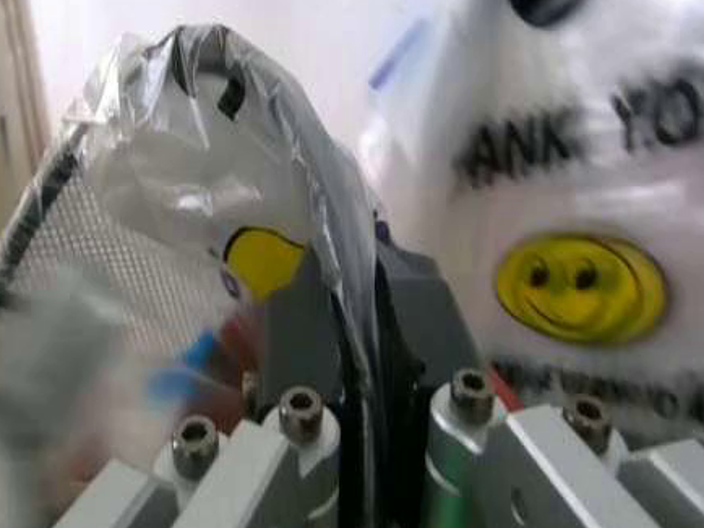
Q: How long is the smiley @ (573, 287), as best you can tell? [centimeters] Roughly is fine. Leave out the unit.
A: 12
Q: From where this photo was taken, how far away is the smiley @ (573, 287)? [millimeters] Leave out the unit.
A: 376
